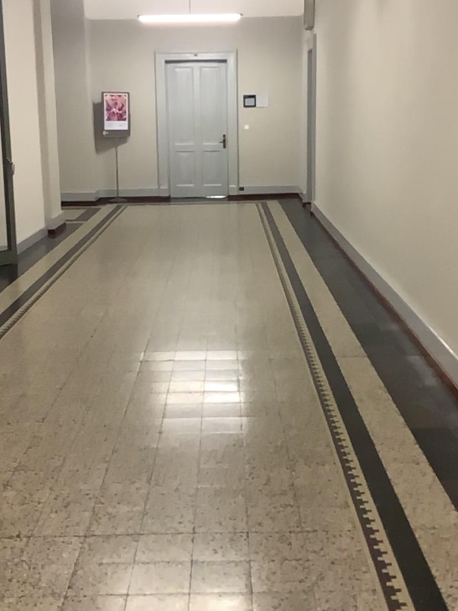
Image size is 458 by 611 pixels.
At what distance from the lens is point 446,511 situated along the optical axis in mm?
3421

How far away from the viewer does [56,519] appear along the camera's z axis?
3417 millimetres

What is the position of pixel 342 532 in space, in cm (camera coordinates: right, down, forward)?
(42, 82, 329)

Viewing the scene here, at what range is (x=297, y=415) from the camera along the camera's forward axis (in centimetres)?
443

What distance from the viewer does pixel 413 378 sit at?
198 inches

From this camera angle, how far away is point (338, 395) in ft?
15.4

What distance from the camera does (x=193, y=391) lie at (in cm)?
482

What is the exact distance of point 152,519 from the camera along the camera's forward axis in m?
3.41

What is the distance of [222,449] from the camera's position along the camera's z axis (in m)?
4.06

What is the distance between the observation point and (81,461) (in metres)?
3.93
